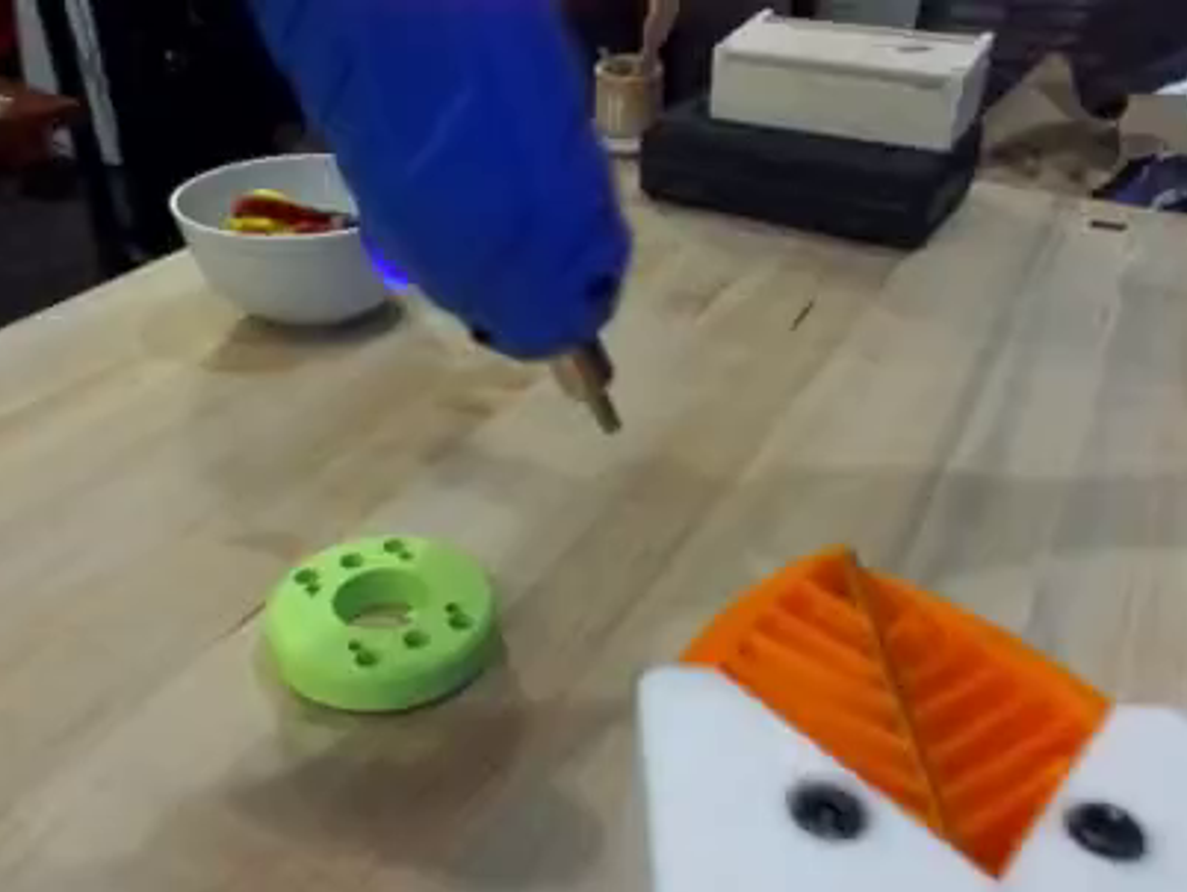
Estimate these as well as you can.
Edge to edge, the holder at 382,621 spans 8.7cm.
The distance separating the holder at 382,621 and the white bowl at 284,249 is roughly 26.0cm.
